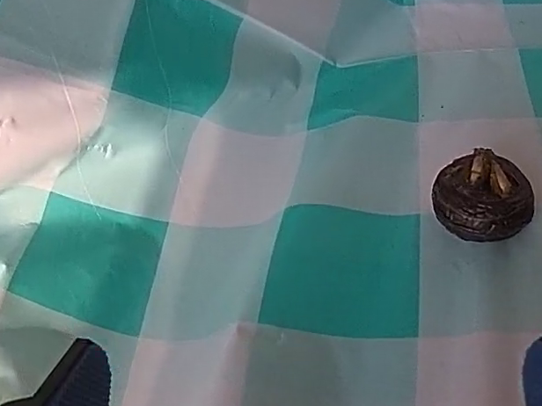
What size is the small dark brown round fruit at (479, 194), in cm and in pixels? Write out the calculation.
Real size ≈ 3.6 cm
Edges: (453, 161), (512, 236)
Apparent size = √((512 - 453)² + (236 - 161)²) = 95 px
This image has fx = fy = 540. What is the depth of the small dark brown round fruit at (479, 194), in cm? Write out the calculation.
Depth = focal length × real size / apparent size = 540 × 3.6 / 95 = 20.5 cm
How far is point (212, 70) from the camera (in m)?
0.246
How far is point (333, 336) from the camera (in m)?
0.184
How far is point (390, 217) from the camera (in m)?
0.217
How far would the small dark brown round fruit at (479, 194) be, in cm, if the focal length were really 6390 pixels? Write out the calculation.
Depth = focal length × real size / apparent size = 6390 × 3.6 / 95 = 242.1 cm
